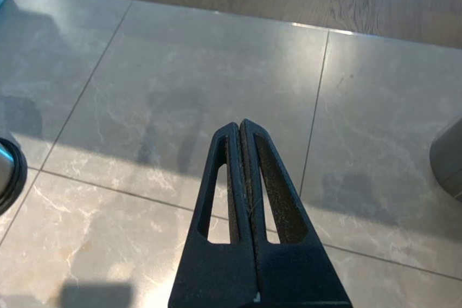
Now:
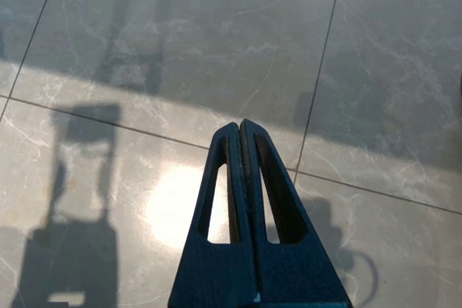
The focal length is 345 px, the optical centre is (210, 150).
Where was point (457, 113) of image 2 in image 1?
[431, 184]
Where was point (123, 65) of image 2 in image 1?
[140, 144]
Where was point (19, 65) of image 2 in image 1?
[52, 144]
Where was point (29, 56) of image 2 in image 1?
[62, 136]
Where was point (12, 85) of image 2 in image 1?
[44, 159]
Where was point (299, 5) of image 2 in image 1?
[288, 99]
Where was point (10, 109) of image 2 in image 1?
[39, 179]
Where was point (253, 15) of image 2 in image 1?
[250, 107]
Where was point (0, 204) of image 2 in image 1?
[18, 265]
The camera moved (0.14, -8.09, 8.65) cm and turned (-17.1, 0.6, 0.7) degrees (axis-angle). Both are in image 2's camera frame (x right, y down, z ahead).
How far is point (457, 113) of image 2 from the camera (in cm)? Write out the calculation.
Same point in image 1: (431, 184)
Lens distortion: too large to triangulate
Depth ≈ 64.0 cm
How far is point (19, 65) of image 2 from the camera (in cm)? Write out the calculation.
Same point in image 1: (52, 144)
Lens distortion: small
With the camera's turn undone = (52, 144) rotated by (17.1, -0.6, -0.7) degrees = (39, 39)
Shift in y = 39 − 65 = -26 px
Pixels from centre = 39 − 150 = -111 px
Depth = (focal length × move down − pixels from centre × move ahead) ÷ shift = (345 × (-8.09) − (-111) × 8.65) ÷ (-26) = (-2791.05 − (-960.15)) ÷ (-26) = -1830.9 ÷ (-26) = 70.4 cm
